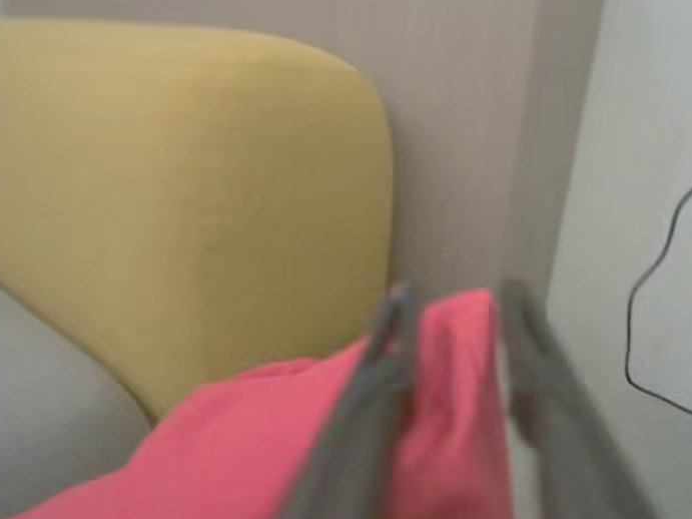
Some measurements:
| pixel (53, 228) range from camera | 0.677 m. |
| farther target (pixel (662, 106), pixel (90, 416)) | Pixel (662, 106). |
| depth order pixel (178, 283) vs pixel (104, 269) - farther | Pixel (104, 269). |
